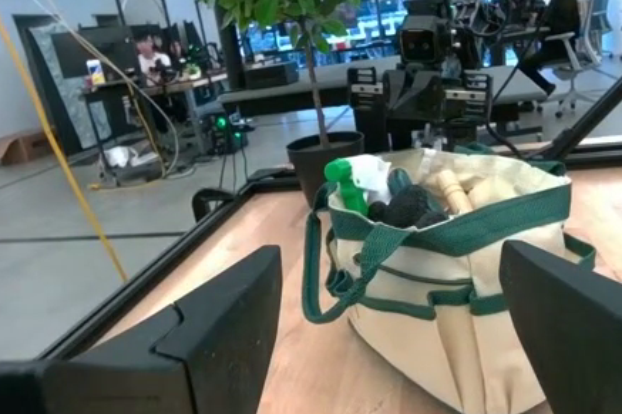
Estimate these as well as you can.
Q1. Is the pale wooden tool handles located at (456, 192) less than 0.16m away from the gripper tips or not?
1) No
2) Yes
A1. 1

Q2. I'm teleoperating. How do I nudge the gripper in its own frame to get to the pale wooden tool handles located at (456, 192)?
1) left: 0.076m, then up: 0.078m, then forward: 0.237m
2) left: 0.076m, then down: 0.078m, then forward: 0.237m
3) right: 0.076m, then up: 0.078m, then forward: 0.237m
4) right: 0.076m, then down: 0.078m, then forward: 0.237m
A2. 4

